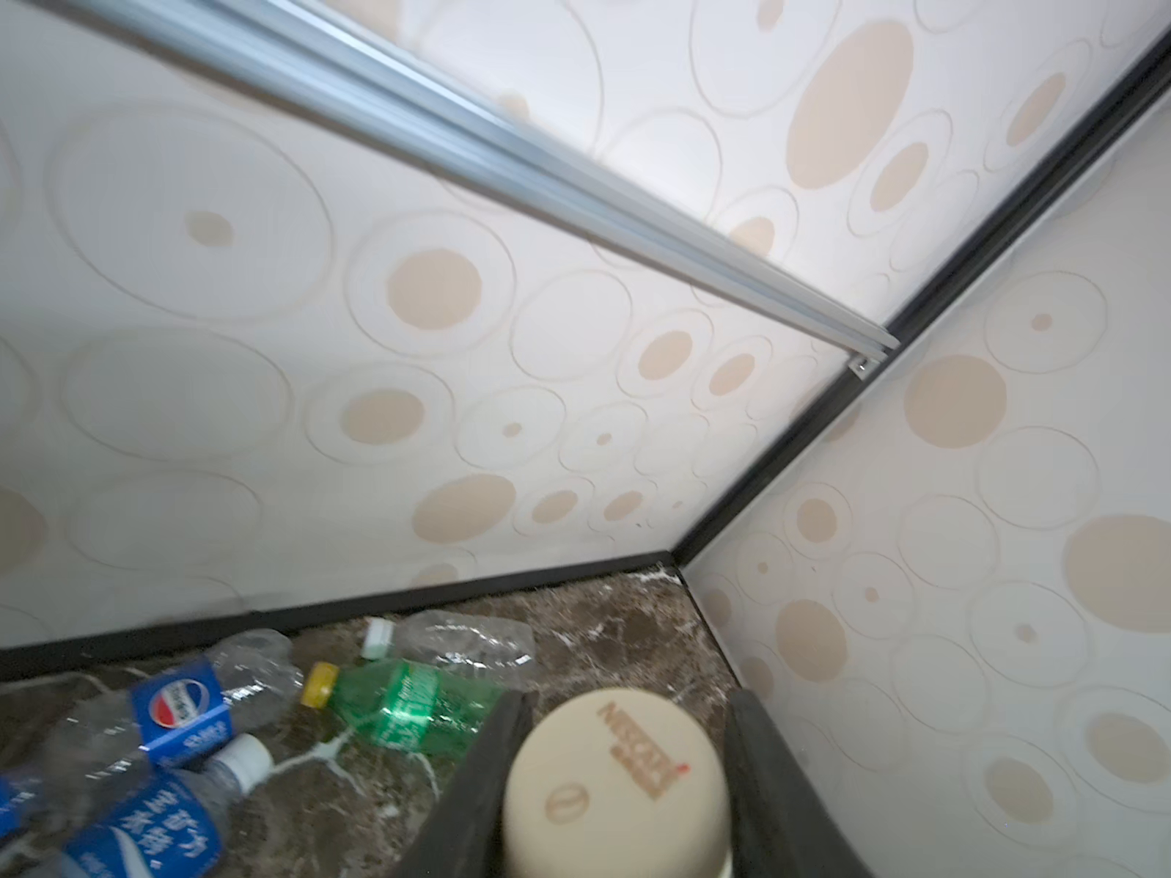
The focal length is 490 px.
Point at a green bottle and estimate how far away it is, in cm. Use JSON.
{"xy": [413, 707], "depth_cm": 39.1}
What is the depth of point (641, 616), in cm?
67.6
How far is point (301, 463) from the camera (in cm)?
37.0
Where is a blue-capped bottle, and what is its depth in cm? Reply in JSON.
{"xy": [134, 731], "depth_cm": 30.2}
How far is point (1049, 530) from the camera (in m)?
0.520
